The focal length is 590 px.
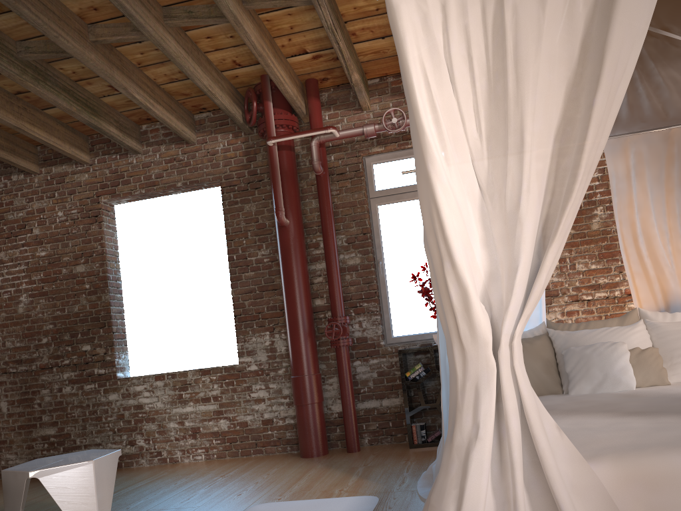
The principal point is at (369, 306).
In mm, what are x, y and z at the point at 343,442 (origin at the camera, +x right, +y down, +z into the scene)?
(-236, 1257, 5402)

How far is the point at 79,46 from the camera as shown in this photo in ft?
13.4

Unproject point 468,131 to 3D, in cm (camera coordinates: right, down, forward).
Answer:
(31, -55, 183)

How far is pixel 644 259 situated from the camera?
3.79 metres

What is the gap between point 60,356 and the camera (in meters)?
5.96

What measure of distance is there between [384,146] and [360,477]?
2.99 m

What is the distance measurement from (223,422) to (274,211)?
82.0 inches

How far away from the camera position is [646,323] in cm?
368

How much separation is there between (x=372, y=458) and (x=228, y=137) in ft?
11.0

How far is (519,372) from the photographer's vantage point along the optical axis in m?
1.75

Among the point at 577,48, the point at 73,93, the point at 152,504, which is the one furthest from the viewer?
the point at 73,93

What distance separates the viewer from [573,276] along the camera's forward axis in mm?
5093

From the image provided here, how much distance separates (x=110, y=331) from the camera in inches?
231

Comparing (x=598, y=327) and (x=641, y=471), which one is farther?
(x=598, y=327)

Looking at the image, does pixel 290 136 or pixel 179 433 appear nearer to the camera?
pixel 290 136

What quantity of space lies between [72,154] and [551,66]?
5.30 metres

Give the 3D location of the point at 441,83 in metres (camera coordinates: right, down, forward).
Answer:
(0.22, -0.69, 1.82)

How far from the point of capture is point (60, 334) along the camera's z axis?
597cm

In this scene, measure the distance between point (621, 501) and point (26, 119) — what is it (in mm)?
5534

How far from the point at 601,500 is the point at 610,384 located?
1721mm

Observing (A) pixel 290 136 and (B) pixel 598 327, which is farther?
(A) pixel 290 136

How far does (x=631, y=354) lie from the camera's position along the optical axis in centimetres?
343

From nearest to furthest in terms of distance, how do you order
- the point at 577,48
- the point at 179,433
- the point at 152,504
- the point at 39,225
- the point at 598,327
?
the point at 577,48 < the point at 598,327 < the point at 152,504 < the point at 179,433 < the point at 39,225
